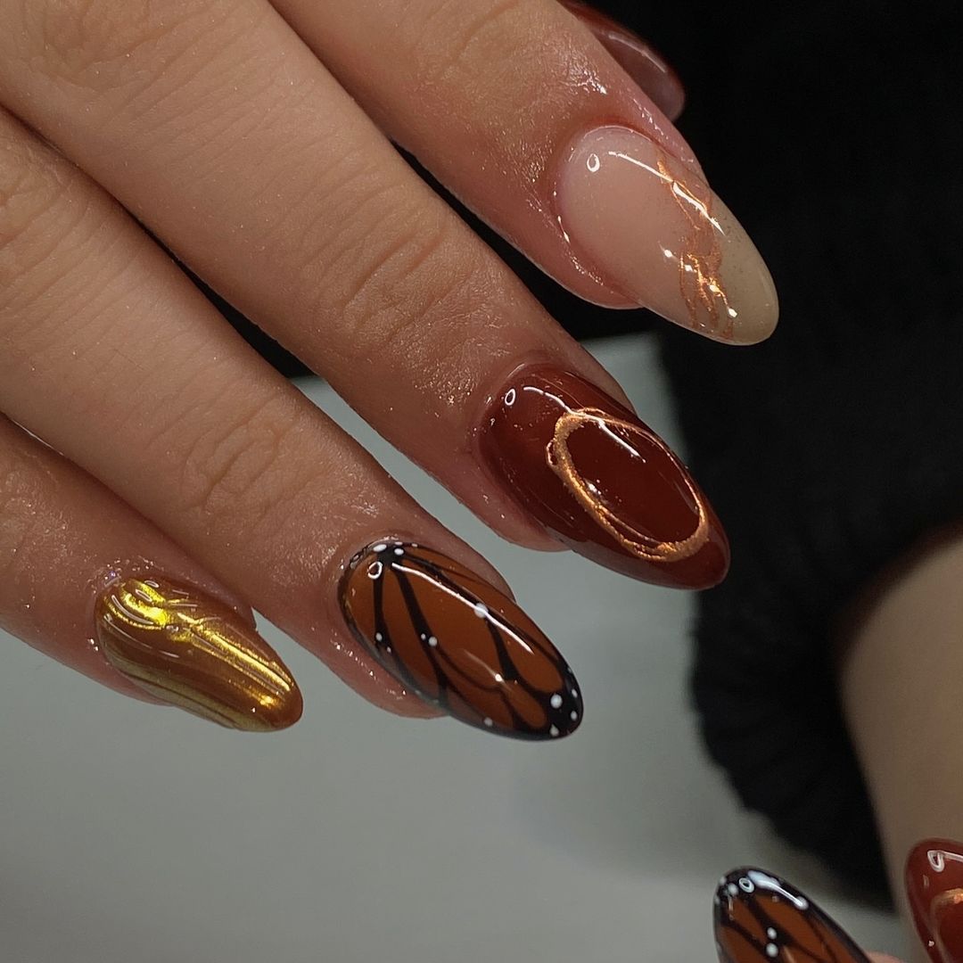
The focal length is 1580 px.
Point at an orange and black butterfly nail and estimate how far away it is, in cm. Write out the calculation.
Position in the image: (458, 641)
Edges: (350, 563), (576, 728)
Apparent size = √((576 − 350)² + (728 − 563)²) = 280 px
Real size ≈ 2.1 cm
Depth = focal length × real size / apparent size = 1580 × 2.1 / 280 = 11.8 cm
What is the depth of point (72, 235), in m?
0.129
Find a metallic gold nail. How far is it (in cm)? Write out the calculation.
Position in the image: (195, 654)
Edges: (99, 597), (300, 717)
Apparent size = √((300 − 99)² + (717 − 597)²) = 234 px
Real size ≈ 1.9 cm
Depth = focal length × real size / apparent size = 1580 × 1.9 / 234 = 12.8 cm
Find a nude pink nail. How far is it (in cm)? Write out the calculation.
Position in the image: (662, 236)
Edges: (568, 149), (769, 334)
Apparent size = √((769 − 568)² + (334 − 149)²) = 273 px
Real size ≈ 2.1 cm
Depth = focal length × real size / apparent size = 1580 × 2.1 / 273 = 12.2 cm
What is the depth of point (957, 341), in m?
0.165
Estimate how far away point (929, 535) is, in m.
0.158
